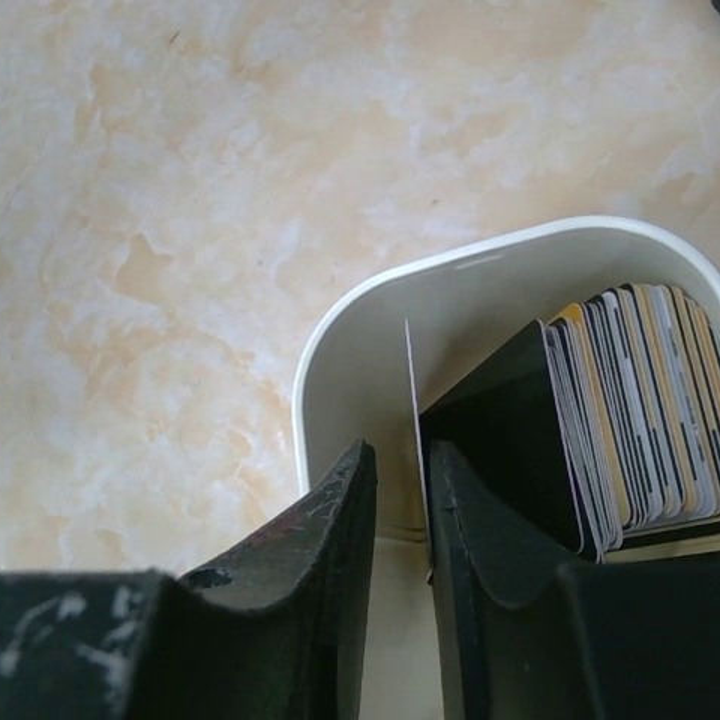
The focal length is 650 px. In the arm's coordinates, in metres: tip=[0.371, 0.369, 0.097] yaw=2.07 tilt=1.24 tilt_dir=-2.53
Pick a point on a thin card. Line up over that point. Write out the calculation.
Thin card: pixel (413, 405)
Going straight down, the gripper lands at: (481, 500)
Error right in the picture ≈ -0.008 m
Error up in the picture ≈ 0.020 m
Picture right, in the arm's axes = (cos(yaw), sin(yaw)) = (cos(2.07), sin(2.07)) = (-0.479, 0.878)
Picture up, in the arm's axes = (-sin(yaw), cos(yaw)) = (-0.878, -0.479)
Move = error right · picture right + error up · picture up = -0.008 · (-0.479, 0.878) + 0.020 · (-0.878, -0.479) = (-0.014, -0.017) m
Target = tip + move = (0.371, 0.369) + (-0.014, -0.017) = (0.357, 0.352) m
Length of the move = √((-0.014)² + (-0.017)²) = 0.022 m
Lined up before moving (within 0.02 m)? 0.022 ≥ 0.02, so no
